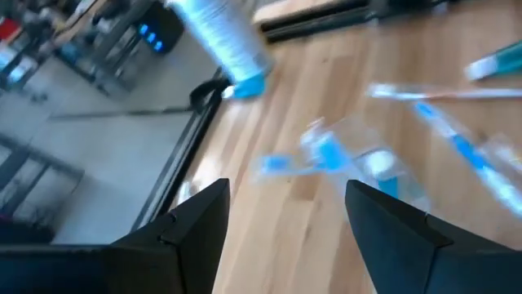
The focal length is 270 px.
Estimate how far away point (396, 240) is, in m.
0.07
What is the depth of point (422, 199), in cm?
30.1
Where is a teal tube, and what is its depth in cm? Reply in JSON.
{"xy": [501, 62], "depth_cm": 32.6}
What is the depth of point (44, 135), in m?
3.71
